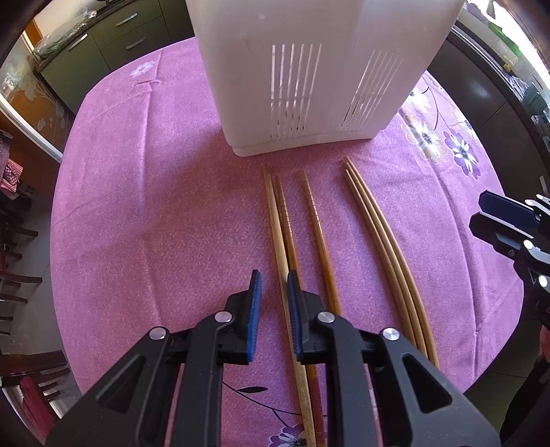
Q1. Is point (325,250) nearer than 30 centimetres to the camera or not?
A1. yes

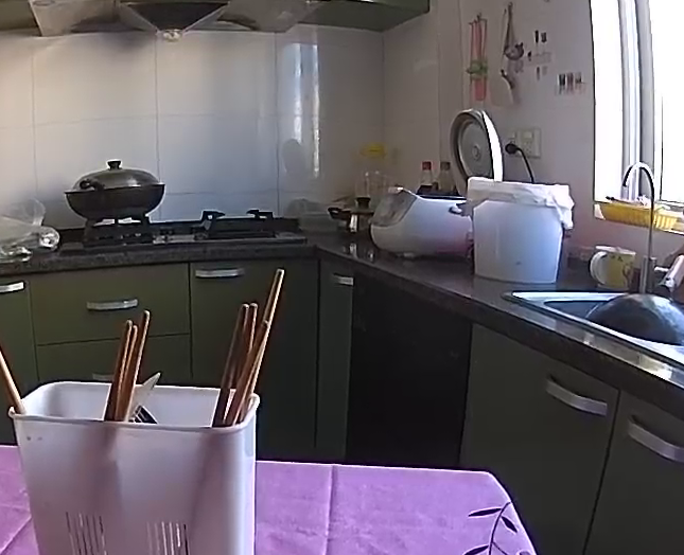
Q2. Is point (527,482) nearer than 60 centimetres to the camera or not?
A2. no

